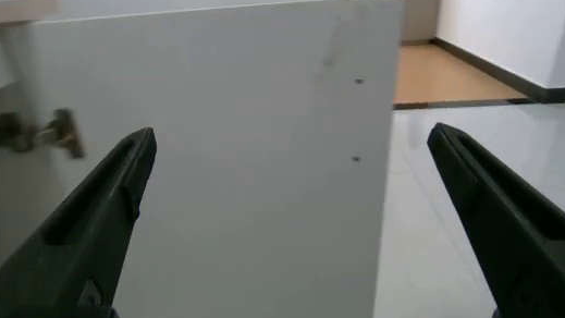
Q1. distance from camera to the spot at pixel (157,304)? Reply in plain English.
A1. I'd estimate 50.9 centimeters.

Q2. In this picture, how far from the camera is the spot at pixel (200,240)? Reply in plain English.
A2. Roughly 47.6 centimeters.

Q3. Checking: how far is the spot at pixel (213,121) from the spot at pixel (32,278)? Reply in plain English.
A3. Straight line: 34.9 centimeters.

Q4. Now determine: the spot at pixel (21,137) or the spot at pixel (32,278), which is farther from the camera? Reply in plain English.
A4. The spot at pixel (21,137) is farther.

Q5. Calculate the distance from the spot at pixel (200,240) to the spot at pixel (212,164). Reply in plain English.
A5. About 11.3 centimeters.

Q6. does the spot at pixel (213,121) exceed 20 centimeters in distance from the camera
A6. yes

